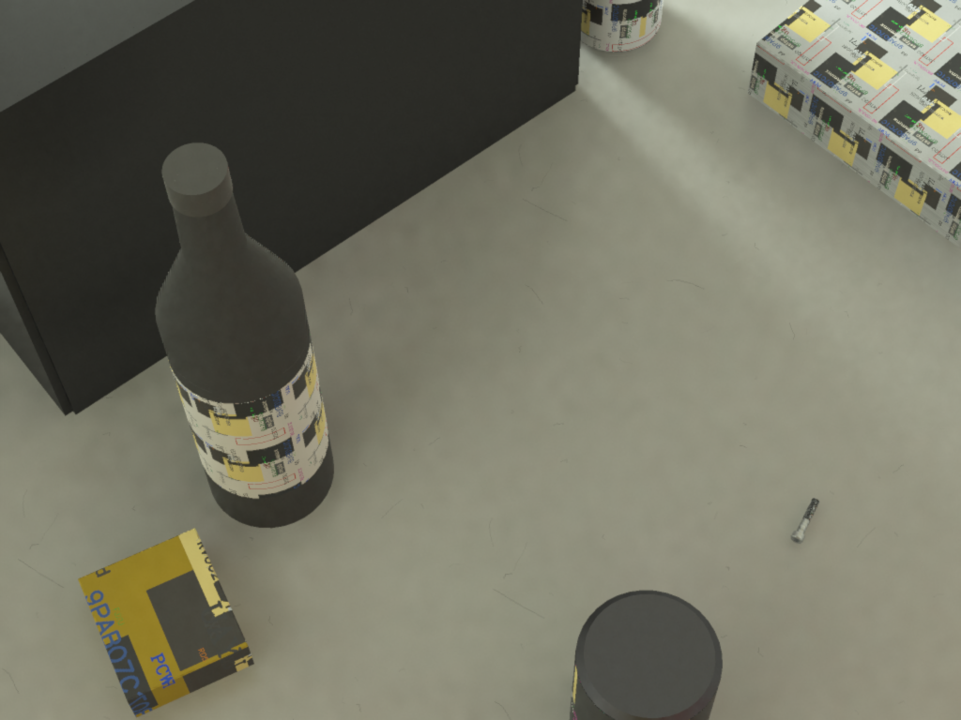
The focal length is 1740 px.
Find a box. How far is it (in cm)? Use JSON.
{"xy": [165, 622], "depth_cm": 97.1}
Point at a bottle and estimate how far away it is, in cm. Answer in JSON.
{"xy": [241, 352], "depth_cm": 86.8}
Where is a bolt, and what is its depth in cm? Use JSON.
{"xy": [804, 522], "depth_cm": 102.2}
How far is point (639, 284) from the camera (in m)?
1.117
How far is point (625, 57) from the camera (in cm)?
121.5
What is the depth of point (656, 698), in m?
0.859
